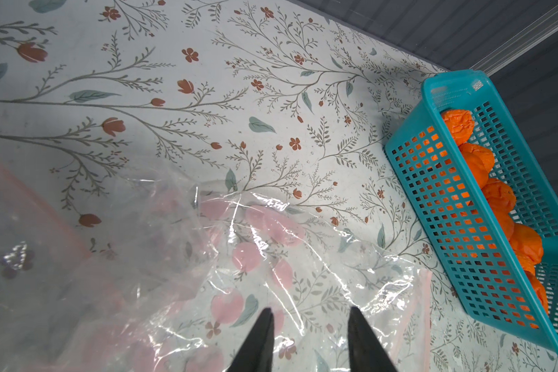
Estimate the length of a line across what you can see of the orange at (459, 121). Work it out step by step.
True size ≈ 5.4 cm
Endpoints: (453, 109), (468, 138)
Apparent size = √((468 − 453)² + (138 − 109)²) = 33 px
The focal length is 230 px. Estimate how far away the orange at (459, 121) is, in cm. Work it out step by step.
Depth = focal length × true size ÷ apparent size = 230 × 5.4 ÷ 33 = 37.6 cm
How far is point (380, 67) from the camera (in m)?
0.442
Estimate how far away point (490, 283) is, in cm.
28.9
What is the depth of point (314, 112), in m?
0.316
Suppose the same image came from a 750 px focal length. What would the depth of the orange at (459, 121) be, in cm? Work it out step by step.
Depth = focal length × true size ÷ apparent size = 750 × 5.4 ÷ 33 = 122.7 cm
